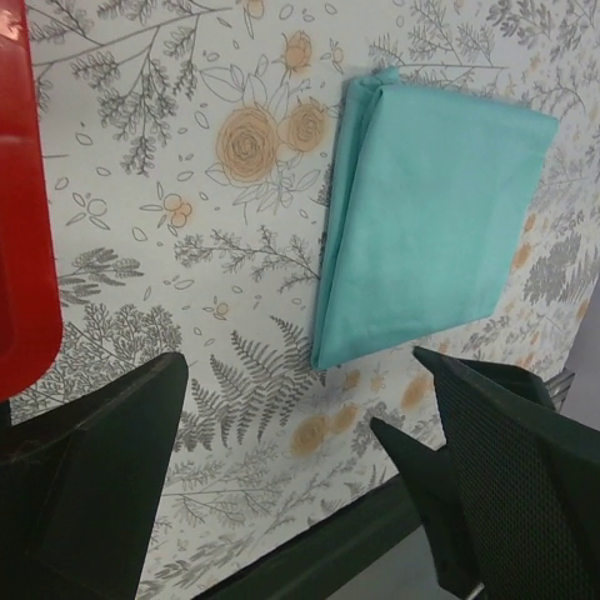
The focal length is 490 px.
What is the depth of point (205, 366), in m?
0.295
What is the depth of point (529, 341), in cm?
68.0
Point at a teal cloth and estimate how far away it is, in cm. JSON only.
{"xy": [438, 168], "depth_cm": 35.4}
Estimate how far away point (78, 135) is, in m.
0.201
